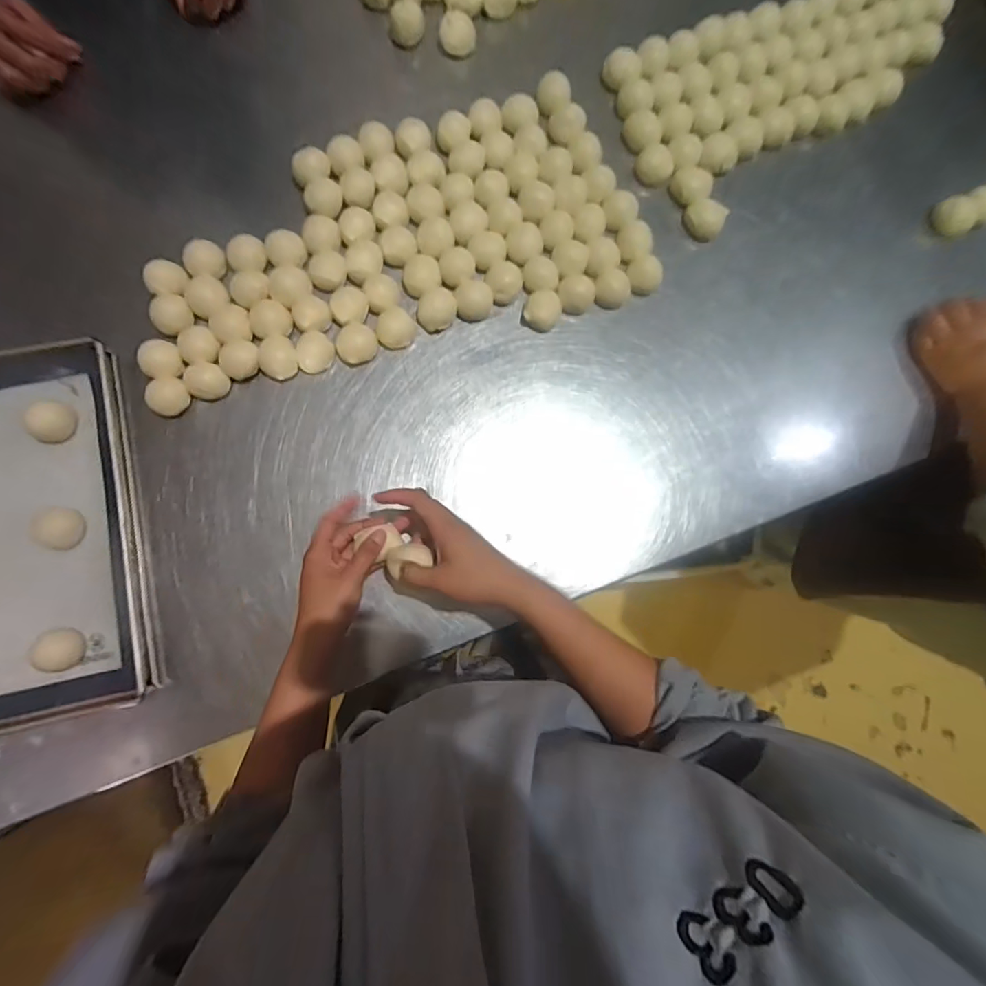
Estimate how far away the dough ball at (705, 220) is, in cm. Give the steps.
Endpoints: (682, 216), (727, 216)
Physical span ~ 5.6 cm
Span in the image = 727 - 682 = 45 px
Focal length ~ 480 px
Distance = focal length * physical span / span in the image = 480 * 5.6 / 45 = 59.7 cm
